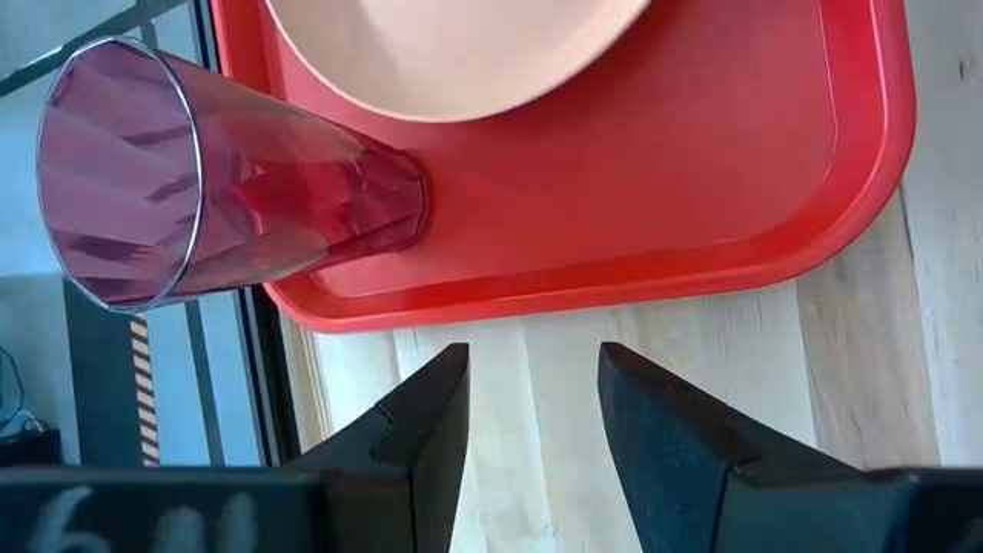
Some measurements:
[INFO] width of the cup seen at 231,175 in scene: 7.8 centimetres
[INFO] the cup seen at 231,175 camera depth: 15.7 centimetres
